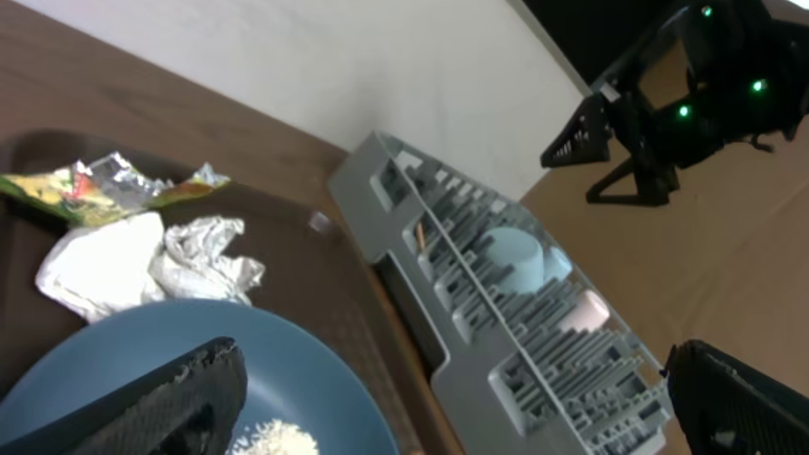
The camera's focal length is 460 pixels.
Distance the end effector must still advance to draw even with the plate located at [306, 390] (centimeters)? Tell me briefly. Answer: Looks like 14.9 cm.
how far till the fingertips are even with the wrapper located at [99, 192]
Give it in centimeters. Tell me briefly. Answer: Close to 20.6 cm.
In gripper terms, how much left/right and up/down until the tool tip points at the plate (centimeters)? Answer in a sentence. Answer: Slide 10.0 cm left and 17.7 cm down.
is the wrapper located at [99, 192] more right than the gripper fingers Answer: No.
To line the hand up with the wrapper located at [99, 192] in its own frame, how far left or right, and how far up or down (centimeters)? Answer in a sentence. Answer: Move the gripper 23.9 cm left and 5.7 cm down.
